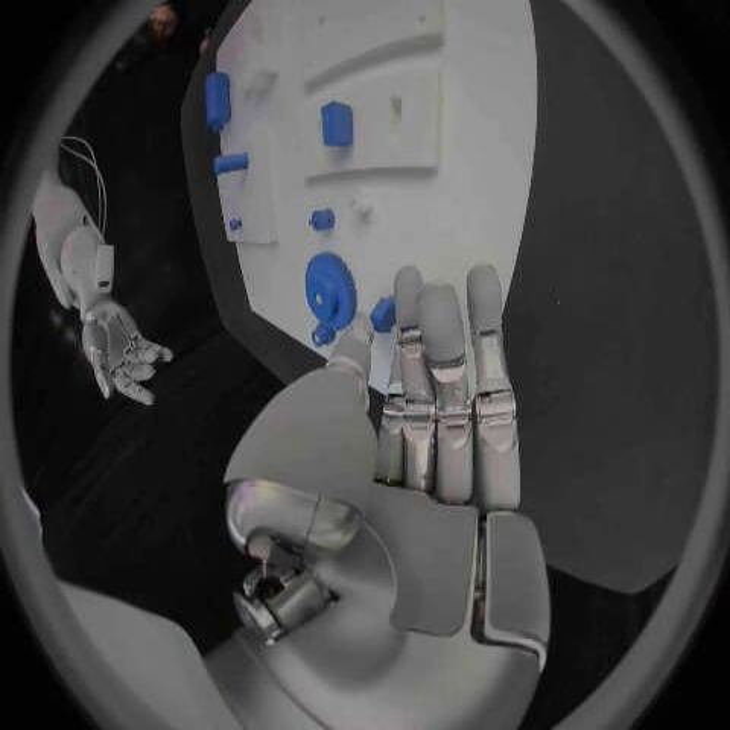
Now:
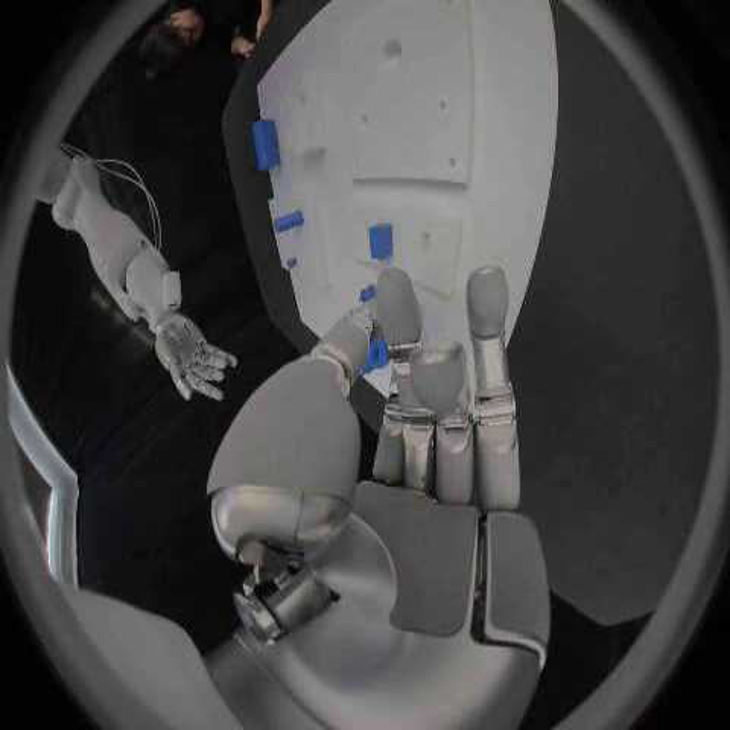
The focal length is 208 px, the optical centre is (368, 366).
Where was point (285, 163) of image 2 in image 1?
[235, 112]
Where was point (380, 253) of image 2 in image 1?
[336, 139]
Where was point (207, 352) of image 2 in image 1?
[140, 347]
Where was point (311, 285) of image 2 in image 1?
[257, 252]
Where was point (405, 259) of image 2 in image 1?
[369, 147]
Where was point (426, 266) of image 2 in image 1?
[398, 141]
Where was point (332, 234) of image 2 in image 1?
[279, 168]
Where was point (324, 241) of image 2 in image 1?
[271, 181]
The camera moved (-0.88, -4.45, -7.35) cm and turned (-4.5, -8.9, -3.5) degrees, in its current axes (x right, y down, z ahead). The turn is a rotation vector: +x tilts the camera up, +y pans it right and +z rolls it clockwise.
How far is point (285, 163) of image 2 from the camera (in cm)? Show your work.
In image 1: (235, 112)
Lens distortion: too large to triangulate
Depth by eye ≈ 22.8 cm
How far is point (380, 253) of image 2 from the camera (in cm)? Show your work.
In image 1: (336, 139)
Lens distortion: too large to triangulate
Depth by eye ≈ 16.1 cm
